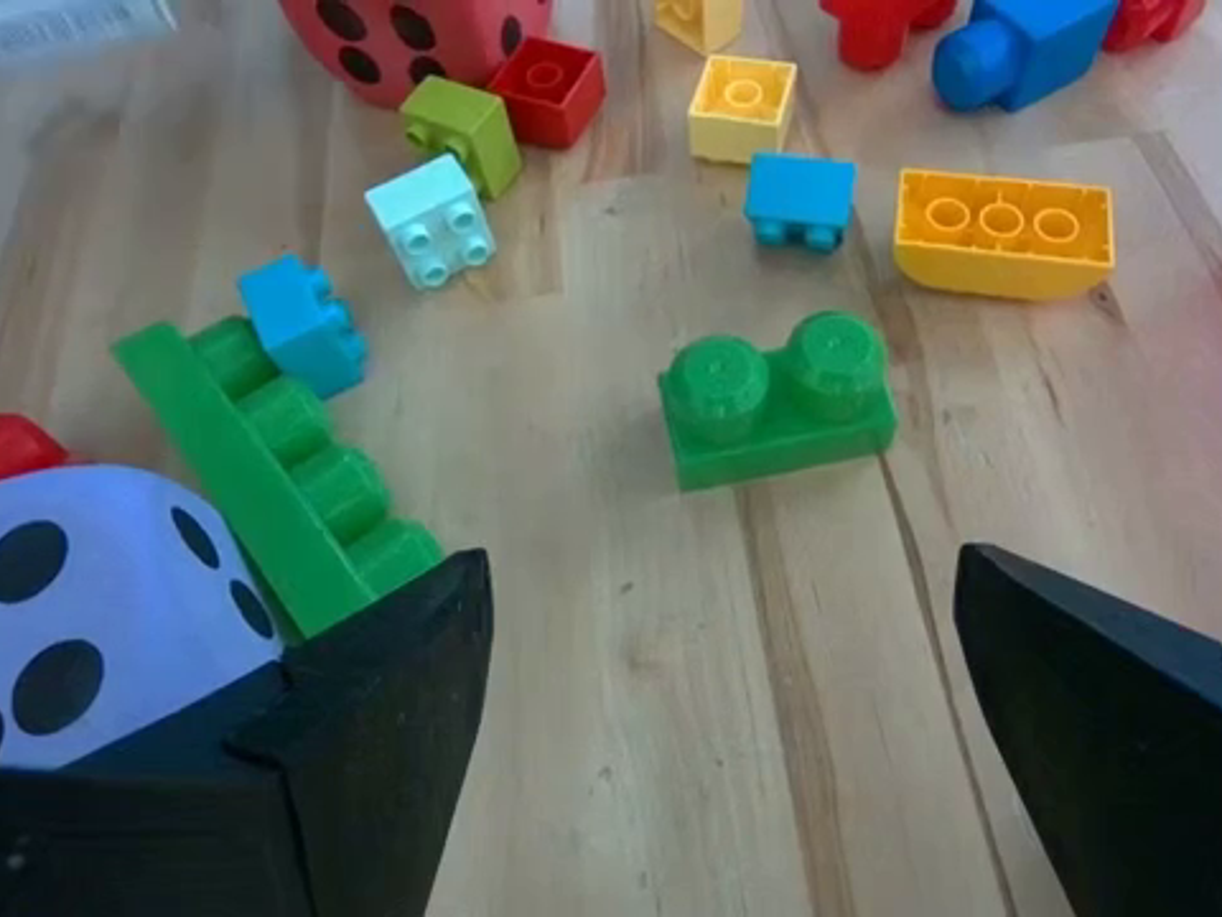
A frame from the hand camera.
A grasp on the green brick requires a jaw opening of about 3.5 centimeters.
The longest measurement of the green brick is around 6.0 centimeters.
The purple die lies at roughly 15.5 centimeters from the camera.
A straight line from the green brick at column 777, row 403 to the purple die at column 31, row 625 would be 17.3 centimeters long.
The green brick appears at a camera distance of 22.7 centimeters.
